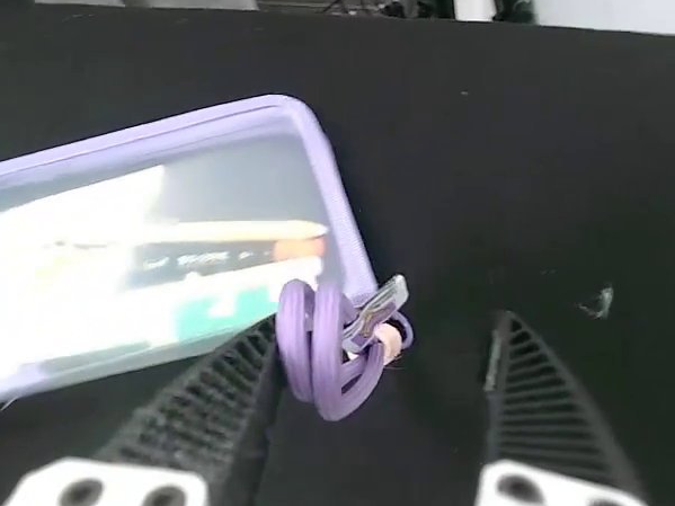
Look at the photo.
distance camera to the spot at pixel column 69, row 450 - 243 millimeters.
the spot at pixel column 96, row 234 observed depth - 275 millimeters.
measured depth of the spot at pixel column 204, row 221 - 276 millimeters.
